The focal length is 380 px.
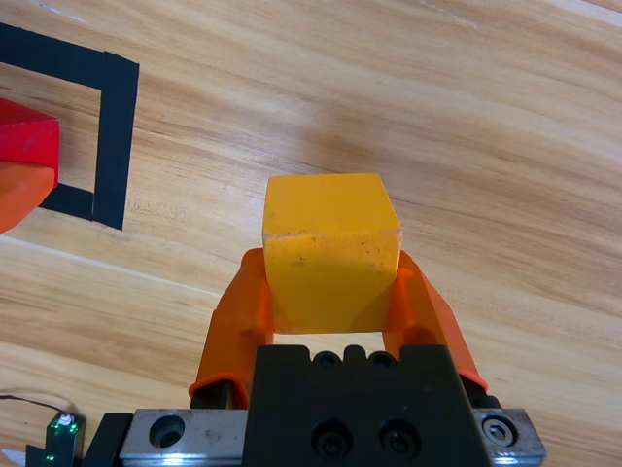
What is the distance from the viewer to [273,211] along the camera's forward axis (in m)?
0.116

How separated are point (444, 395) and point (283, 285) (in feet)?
0.194

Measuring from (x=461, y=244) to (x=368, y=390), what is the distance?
0.617 feet

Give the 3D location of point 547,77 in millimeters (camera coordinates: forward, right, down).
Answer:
(199, 125, -87)

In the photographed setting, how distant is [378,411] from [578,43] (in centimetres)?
22.0

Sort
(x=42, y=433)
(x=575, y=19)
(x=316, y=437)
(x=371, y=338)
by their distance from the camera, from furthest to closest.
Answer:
1. (x=42, y=433)
2. (x=371, y=338)
3. (x=575, y=19)
4. (x=316, y=437)

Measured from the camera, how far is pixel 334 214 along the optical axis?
0.375 ft

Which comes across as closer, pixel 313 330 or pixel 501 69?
pixel 313 330

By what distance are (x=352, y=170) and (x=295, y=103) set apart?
4.9cm

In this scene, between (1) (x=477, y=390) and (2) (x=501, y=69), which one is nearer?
(1) (x=477, y=390)

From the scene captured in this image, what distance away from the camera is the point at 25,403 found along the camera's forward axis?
0.310 meters

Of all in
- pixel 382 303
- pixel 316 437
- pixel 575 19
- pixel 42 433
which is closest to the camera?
pixel 316 437

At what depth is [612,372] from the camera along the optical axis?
27.1 cm

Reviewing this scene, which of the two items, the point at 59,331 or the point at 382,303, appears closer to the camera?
the point at 382,303

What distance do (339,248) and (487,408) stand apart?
0.054 m

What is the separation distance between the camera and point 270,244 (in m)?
0.109

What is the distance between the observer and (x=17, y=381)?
0.988 feet

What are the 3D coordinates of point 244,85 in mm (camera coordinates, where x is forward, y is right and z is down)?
(209, -36, -86)

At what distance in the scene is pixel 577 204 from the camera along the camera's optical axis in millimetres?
225

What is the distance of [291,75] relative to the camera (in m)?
0.205

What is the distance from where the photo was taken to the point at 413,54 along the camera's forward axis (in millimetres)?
198

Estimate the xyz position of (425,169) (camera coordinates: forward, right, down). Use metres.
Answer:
(0.222, 0.067, -0.042)

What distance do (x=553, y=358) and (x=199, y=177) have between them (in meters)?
0.272
